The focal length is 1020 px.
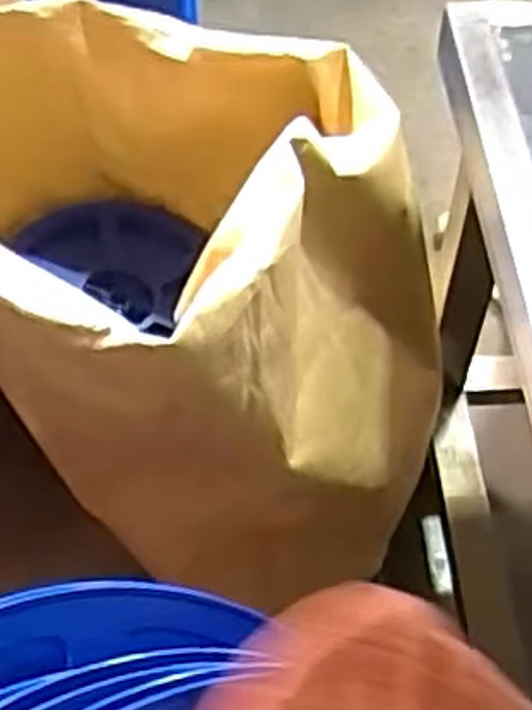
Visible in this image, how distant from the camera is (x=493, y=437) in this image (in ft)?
3.000

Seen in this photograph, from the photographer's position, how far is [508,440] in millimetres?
910

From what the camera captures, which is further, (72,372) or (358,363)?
(358,363)

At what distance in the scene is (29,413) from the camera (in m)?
0.669

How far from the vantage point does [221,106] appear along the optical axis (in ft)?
2.380

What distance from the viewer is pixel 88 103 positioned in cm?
74.5

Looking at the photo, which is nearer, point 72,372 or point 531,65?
point 72,372

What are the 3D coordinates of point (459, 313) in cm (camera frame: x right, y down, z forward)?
(15.1, -3.1, 79.6)

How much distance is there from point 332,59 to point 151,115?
13.8 cm

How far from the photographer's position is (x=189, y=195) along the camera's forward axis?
0.806 m

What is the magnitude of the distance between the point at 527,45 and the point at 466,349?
0.261 meters

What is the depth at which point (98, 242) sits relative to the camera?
0.818 meters

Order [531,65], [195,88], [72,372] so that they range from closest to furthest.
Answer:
1. [72,372]
2. [531,65]
3. [195,88]

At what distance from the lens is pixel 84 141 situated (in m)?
0.769

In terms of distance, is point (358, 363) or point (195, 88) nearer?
point (358, 363)

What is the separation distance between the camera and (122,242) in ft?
2.756

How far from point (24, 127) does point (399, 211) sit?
0.952ft

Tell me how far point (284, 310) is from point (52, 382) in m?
0.155

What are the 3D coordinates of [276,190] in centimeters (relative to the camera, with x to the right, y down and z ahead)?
(0.7, -8.3, 54.7)

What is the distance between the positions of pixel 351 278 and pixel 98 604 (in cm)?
43.8

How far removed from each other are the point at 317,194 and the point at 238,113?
146mm

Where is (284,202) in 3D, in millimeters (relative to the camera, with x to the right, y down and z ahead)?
(11, -76, 538)

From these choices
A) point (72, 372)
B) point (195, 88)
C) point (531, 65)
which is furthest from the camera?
point (195, 88)
